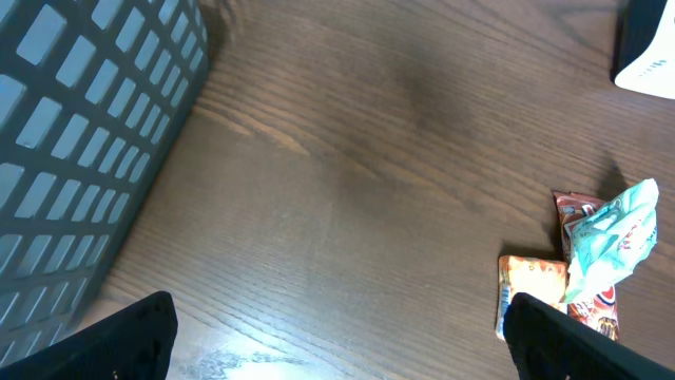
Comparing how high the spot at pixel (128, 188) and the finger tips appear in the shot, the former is higher.
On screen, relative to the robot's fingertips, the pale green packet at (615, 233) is higher.
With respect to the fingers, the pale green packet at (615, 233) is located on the right.
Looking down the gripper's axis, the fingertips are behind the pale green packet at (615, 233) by 17.4 cm.
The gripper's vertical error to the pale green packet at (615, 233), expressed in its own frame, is 8.8 cm down.
